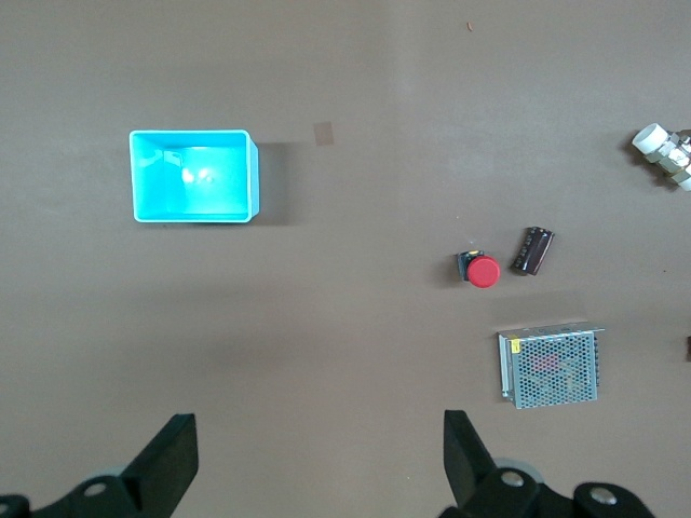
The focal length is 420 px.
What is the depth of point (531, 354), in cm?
54.7
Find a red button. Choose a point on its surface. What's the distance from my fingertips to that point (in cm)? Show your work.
Where the fingertips would meet: at (322, 421), depth ≈ 16.4 cm
Red button: at (483, 269), depth ≈ 49.9 cm
Ahead = object depth - fingertip depth = 49.9 - 16.4 = 33.5 cm
Right of the fingertips ≈ 17.0 cm
Down from the fingertips ≈ -5.6 cm
Distance = √(ahead² + right² + down²) = √(33.5² + 17.0² + (-5.6)²) = 38.0 cm
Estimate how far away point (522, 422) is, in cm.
60.0
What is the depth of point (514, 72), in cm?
53.6
